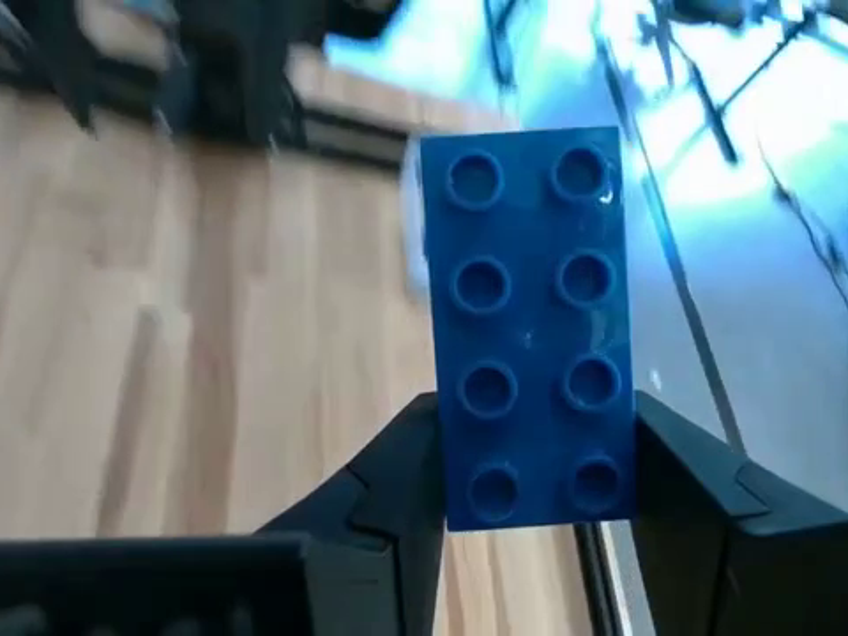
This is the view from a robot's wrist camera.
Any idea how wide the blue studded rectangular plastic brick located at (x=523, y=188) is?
3.1 cm.
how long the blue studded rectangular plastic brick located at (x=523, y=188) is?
6.3 cm.
